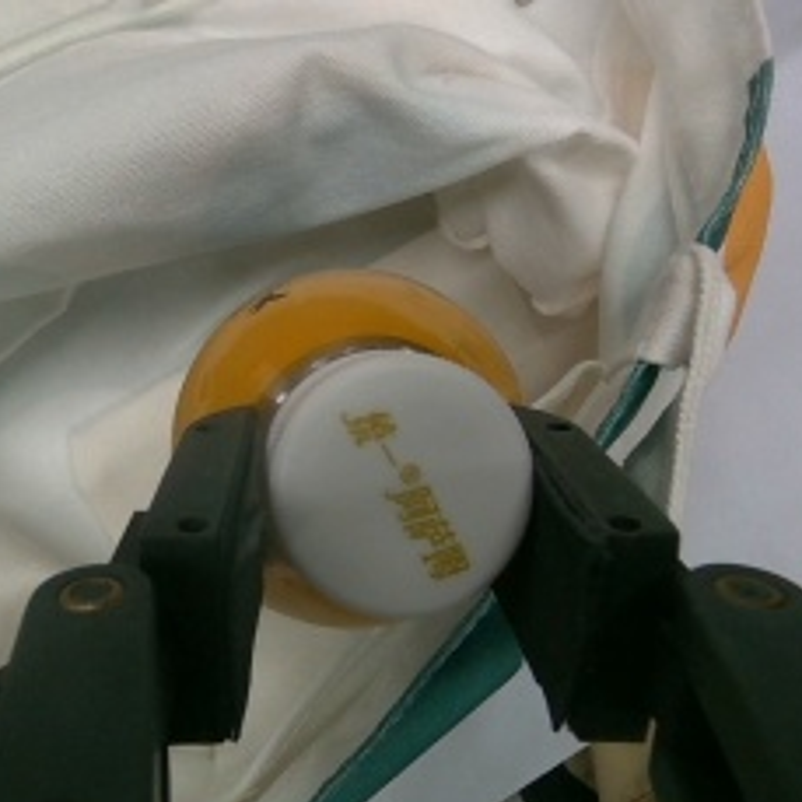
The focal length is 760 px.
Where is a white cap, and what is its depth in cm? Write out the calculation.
Location: (401, 457)
Opposite edges: (399, 351), (399, 618)
Size in the image = 618 - 351 = 267 px
Real size ~ 3.1 cm
Depth = focal length * real size / size in the image = 760 * 3.1 / 267 = 8.8 cm
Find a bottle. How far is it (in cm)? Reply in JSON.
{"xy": [372, 376], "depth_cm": 8.9}
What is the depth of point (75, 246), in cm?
15.9
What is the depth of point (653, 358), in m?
0.138
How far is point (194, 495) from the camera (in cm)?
8.1
